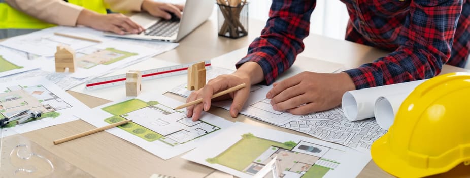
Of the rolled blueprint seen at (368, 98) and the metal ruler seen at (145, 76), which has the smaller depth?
the rolled blueprint
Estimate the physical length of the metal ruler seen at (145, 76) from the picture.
~1.0 feet
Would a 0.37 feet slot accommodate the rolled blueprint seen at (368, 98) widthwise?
yes
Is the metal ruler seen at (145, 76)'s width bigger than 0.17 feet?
no
